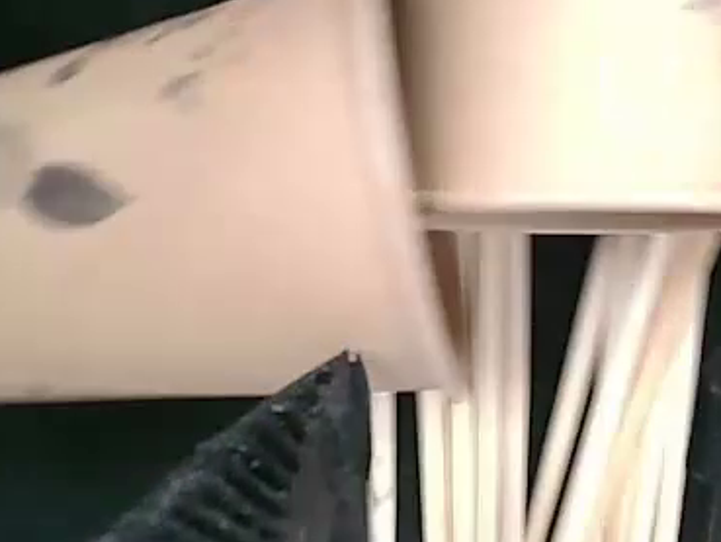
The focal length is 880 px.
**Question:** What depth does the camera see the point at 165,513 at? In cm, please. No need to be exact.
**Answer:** It's about 10 cm away.

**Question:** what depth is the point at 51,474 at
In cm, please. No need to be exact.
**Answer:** Its depth is about 20 cm.

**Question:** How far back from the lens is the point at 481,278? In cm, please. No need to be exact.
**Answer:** The point at 481,278 sits about 19 cm away.

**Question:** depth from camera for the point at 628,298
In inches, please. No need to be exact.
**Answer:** The point at 628,298 sits about 8 in away.

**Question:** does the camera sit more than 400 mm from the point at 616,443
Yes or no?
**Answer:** No.

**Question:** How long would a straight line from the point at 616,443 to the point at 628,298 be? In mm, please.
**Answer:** 34 mm

